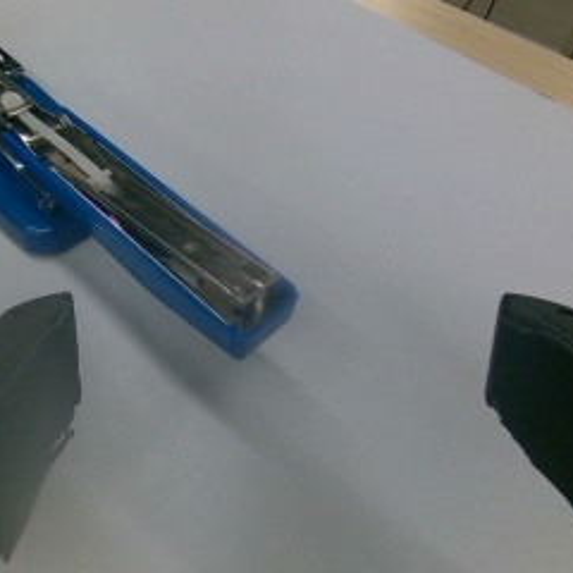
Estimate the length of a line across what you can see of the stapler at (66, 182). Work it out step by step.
True size ≈ 4.8 cm
Edges: (17, 244), (104, 137)
Apparent size = √((104 - 17)² + (244 - 137)²) = 138 px
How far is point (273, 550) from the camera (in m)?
0.134
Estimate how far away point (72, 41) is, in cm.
26.9
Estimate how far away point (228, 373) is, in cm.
16.3
